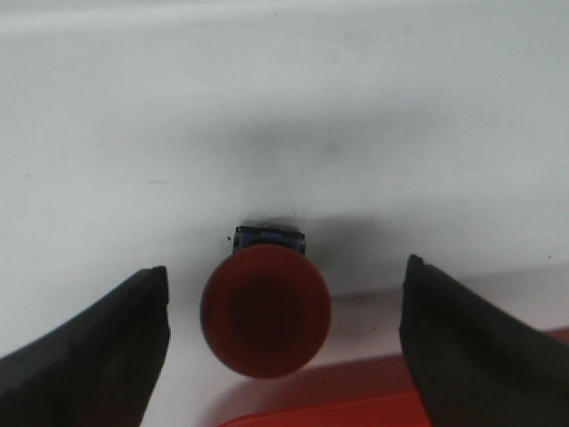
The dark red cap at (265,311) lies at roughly 13 centimeters from the camera.
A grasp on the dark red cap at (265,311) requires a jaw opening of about 4 centimeters.
